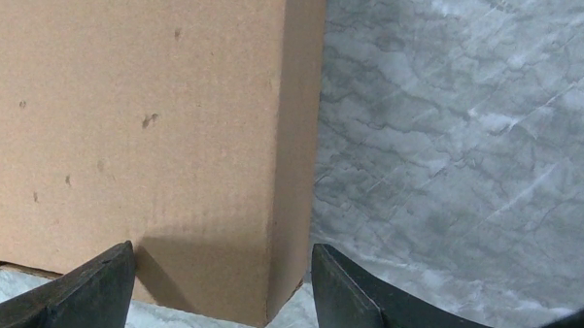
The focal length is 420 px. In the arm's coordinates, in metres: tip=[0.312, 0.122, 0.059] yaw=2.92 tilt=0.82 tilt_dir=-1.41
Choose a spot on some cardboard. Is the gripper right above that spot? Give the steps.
Cardboard: pixel (107, 89)
Going straight down, the gripper lands at: (223, 252)
Error right in the image ≈ -0.038 m
Error up in the image ≈ 0.057 m
Image right, in the arm's axes = (cos(yaw), sin(yaw)) = (cos(2.92), sin(2.92)) = (-0.976, 0.220)
Image up, in the arm's axes = (-sin(yaw), cos(yaw)) = (-0.220, -0.976)
Move = error right × image right + error up × image up = -0.038 × (-0.976, 0.220) + 0.057 × (-0.220, -0.976) = (0.025, -0.064) m
New position = tip + move = (0.312, 0.122) + (0.025, -0.064) = (0.337, 0.058) m
Distance to move = √(0.025² + (-0.064)²) = 0.069 m
Lined up (within 0.02 m)? 0.069 ≥ 0.02, so no
